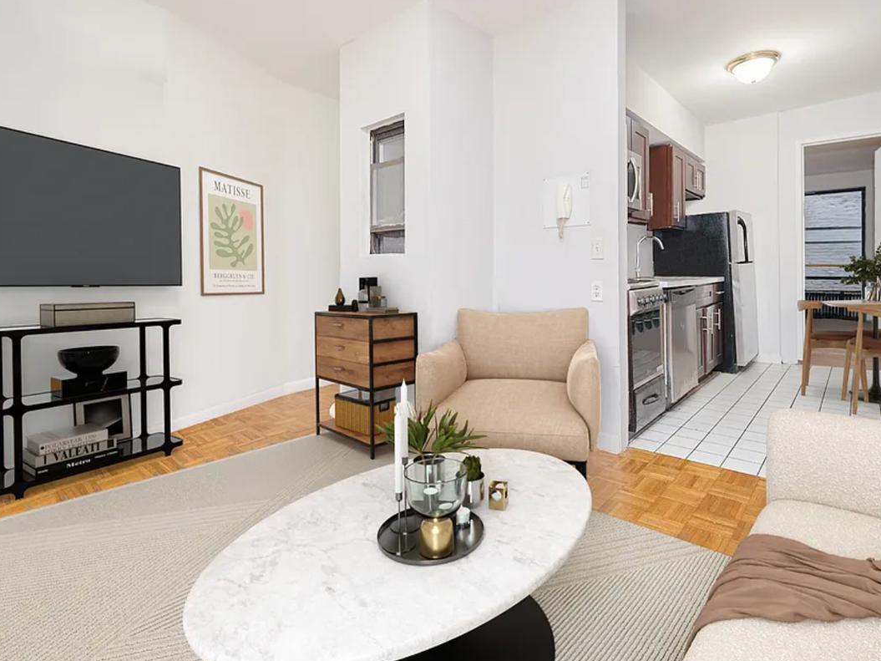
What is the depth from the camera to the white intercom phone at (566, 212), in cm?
308.0
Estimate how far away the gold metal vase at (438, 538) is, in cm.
115.2
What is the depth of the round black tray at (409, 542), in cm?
121.0
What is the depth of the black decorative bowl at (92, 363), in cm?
264.5
